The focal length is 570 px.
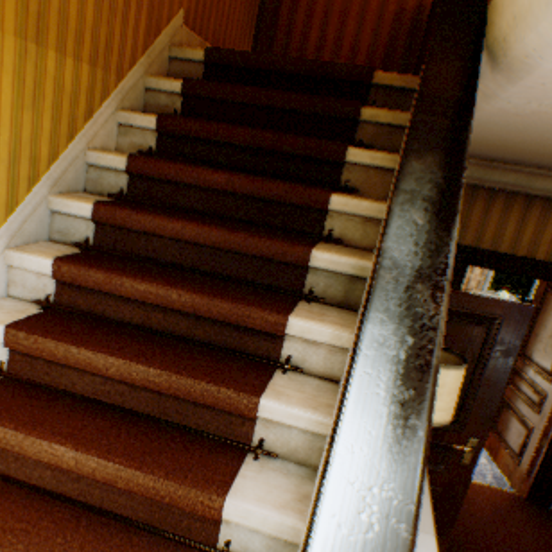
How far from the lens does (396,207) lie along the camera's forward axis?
1.25 m

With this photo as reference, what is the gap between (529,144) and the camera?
338 cm

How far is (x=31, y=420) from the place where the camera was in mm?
1933

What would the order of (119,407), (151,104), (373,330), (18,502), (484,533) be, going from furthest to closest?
(484,533), (151,104), (119,407), (18,502), (373,330)

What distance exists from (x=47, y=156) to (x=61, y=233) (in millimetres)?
377

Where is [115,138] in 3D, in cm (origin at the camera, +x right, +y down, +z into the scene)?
(-97, -79, 341)

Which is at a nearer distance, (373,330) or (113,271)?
(373,330)

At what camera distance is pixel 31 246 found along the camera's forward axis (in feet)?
8.74

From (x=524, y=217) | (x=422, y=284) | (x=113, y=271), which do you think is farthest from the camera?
(x=524, y=217)

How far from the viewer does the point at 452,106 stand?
155 centimetres

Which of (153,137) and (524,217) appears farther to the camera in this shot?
(524,217)

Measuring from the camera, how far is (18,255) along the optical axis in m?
2.50

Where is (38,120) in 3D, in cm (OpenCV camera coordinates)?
(-110, -70, 262)

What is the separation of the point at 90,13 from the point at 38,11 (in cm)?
46

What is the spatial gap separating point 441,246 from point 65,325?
1.68 m

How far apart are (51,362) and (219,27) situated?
11.8 feet

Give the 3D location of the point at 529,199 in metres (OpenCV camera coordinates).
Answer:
(2.26, -0.64, 5.84)

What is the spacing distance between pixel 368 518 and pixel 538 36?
1060 mm

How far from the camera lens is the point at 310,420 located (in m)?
2.03

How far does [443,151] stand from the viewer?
141 cm

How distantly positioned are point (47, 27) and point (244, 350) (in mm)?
1661

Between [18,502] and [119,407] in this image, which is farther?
[119,407]

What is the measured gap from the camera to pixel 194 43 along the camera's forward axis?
440cm
